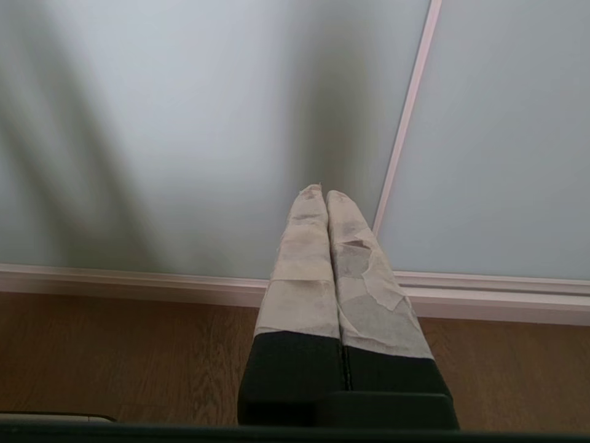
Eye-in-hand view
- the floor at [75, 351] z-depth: 79.6 centimeters
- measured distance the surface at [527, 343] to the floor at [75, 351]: 94.9 centimeters
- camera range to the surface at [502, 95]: 51.9 centimeters
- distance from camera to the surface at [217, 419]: 71.2 centimeters
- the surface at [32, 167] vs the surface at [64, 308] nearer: the surface at [32, 167]
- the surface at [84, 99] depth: 53.9 centimeters
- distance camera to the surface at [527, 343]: 88.0 centimeters
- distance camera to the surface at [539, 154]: 58.3 centimeters
